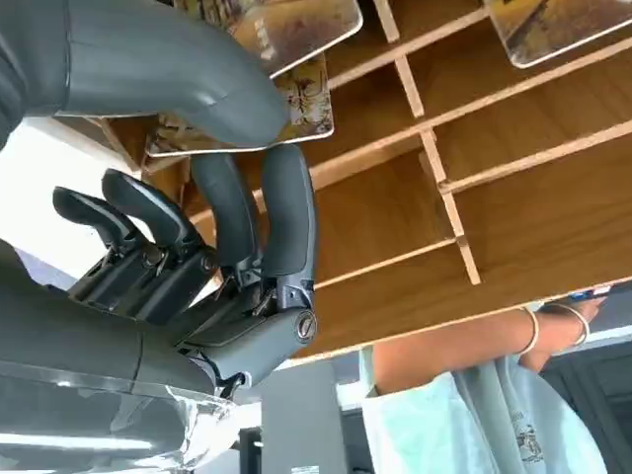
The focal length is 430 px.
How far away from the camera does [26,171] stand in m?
0.239

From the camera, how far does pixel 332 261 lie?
0.194 metres

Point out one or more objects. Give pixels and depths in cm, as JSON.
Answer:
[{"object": "box", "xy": [548, 197], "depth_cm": 19.6}]

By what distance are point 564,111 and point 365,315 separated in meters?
0.113

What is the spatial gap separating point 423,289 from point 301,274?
8.7 centimetres

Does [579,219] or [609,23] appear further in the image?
[579,219]

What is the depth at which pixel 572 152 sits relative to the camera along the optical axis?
0.660 feet

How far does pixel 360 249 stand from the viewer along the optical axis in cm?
19.1

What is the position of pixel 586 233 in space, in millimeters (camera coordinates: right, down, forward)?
(108, -1, 181)

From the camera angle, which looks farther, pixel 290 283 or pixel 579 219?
pixel 579 219

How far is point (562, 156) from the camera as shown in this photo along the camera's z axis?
20.2 cm

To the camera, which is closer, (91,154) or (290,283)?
(290,283)

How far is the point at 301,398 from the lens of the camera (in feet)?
3.564

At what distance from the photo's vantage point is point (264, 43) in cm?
12.3

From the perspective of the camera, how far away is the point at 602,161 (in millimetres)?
194

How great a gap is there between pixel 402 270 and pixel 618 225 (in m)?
0.086

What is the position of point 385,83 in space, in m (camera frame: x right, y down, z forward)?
(0.026, -0.058, 0.166)

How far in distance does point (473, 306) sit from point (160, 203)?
134mm
